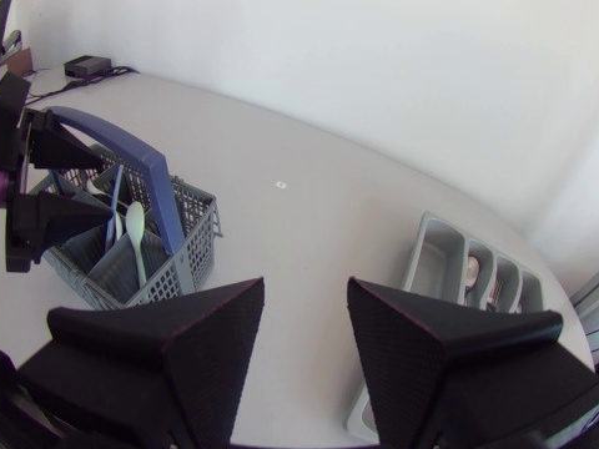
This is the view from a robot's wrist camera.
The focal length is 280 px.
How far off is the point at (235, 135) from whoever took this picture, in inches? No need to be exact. Roughly 23in.
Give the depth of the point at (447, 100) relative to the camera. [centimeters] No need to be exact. Roughly 53cm from the viewpoint.
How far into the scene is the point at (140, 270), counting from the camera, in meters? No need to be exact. Its depth is about 0.25m.
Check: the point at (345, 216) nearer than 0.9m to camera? yes
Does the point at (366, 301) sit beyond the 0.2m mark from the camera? no
